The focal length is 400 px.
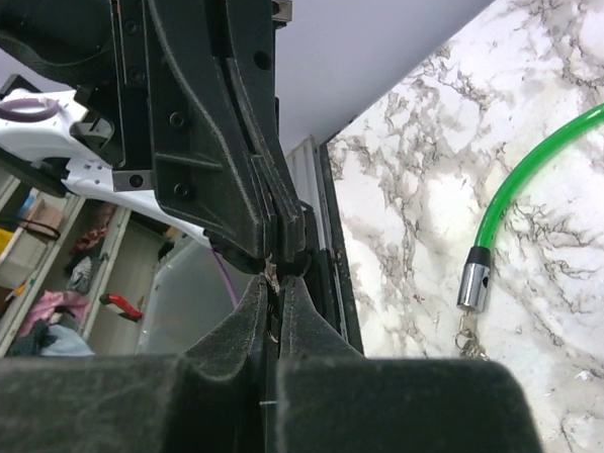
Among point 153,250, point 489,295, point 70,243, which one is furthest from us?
point 153,250

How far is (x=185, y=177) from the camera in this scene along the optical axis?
0.574ft

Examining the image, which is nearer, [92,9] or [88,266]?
[92,9]

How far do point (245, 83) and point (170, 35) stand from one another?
0.032m

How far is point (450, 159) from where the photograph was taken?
1.509 feet

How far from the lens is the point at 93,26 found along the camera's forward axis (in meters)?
0.213

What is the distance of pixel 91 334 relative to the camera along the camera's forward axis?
2.055 meters

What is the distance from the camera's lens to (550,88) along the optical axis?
16.00 inches

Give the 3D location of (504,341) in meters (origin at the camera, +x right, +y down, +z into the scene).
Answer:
(0.163, 0.093, 0.318)

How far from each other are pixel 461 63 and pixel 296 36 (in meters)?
0.250

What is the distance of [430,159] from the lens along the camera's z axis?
486mm

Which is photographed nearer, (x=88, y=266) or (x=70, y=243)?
(x=88, y=266)

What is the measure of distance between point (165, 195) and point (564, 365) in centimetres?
29.2

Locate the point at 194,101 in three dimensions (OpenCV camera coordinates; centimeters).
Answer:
(-3.8, -4.4, 13.9)

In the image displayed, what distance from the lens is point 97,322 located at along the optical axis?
2134mm

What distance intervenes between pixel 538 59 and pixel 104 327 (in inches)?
91.23

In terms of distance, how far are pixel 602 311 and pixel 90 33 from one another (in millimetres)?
373

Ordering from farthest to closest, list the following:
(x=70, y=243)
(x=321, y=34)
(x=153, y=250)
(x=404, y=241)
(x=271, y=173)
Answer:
(x=153, y=250) → (x=70, y=243) → (x=321, y=34) → (x=404, y=241) → (x=271, y=173)

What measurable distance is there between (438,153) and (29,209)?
90.29 inches

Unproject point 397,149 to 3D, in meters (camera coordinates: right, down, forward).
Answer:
(0.129, -0.105, 0.544)

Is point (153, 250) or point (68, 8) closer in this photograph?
point (68, 8)

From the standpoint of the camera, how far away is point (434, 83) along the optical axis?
55.5cm

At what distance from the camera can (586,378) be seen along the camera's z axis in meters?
0.267
